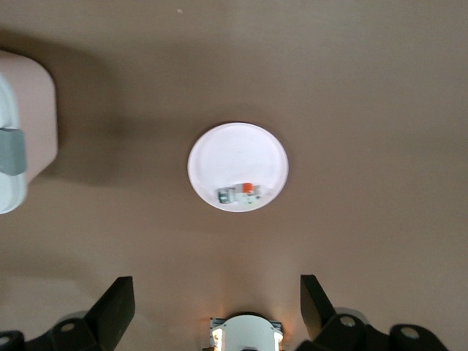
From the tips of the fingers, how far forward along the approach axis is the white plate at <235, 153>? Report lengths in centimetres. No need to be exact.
37
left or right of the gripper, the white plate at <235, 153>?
right
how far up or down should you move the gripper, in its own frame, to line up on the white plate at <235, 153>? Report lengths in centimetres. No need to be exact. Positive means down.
-6
